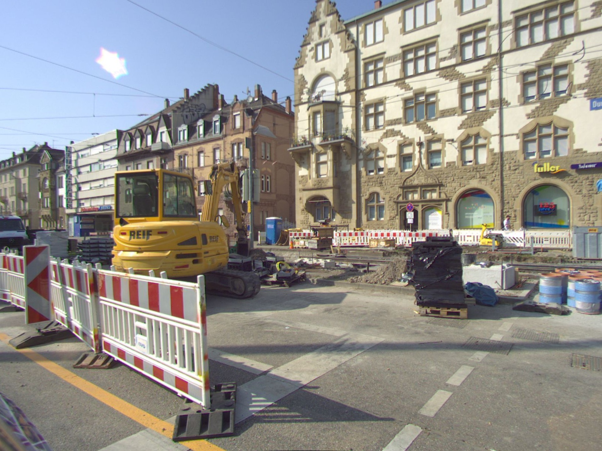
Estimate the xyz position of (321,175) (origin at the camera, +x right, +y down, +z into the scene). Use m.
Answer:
(1.81, -4.26, 32.73)

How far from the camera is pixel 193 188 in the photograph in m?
8.04

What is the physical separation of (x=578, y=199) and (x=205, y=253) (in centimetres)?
2411

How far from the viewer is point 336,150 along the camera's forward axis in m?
32.5

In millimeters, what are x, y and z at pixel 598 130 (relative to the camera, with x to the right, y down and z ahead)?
(17461, -5393, 21747)

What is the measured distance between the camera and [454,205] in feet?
88.0

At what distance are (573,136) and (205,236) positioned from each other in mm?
24593

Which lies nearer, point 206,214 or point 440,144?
point 206,214

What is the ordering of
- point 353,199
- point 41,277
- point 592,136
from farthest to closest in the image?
1. point 353,199
2. point 592,136
3. point 41,277

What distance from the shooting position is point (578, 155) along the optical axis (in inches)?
880

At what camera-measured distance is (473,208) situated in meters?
26.4

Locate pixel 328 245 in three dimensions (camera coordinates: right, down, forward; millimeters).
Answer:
(1517, 1055, 20561)

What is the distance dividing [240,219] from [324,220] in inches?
902

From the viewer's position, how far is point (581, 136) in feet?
72.9

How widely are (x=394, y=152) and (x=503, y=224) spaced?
989cm

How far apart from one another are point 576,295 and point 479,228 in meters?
21.8

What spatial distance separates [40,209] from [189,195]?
8754 cm

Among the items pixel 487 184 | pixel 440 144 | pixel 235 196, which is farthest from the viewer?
pixel 440 144

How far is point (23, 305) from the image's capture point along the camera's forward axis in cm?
674

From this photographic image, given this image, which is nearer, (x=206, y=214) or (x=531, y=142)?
(x=206, y=214)

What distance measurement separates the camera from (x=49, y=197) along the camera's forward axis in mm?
71914

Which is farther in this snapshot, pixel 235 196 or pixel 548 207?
pixel 548 207

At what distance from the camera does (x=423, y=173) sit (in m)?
28.1
